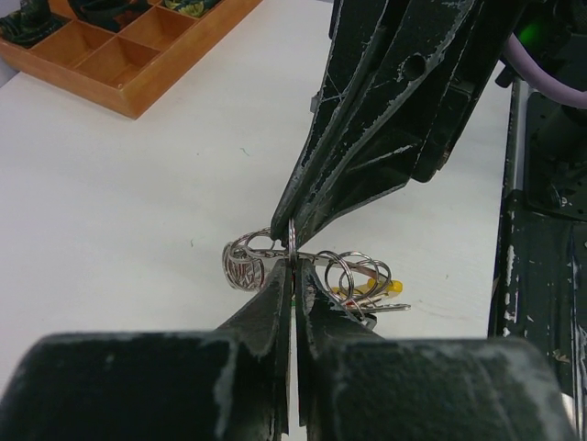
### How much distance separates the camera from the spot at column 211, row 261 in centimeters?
Measured from the camera, the spot at column 211, row 261 is 37.0 centimeters away.

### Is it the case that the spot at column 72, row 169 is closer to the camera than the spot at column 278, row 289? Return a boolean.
False

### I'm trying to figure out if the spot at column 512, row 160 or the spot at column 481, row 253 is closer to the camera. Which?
In this photo, of the spot at column 512, row 160 and the spot at column 481, row 253, the one closer to the camera is the spot at column 481, row 253.

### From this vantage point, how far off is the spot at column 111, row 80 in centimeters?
The spot at column 111, row 80 lies at roughly 51.2 centimeters from the camera.

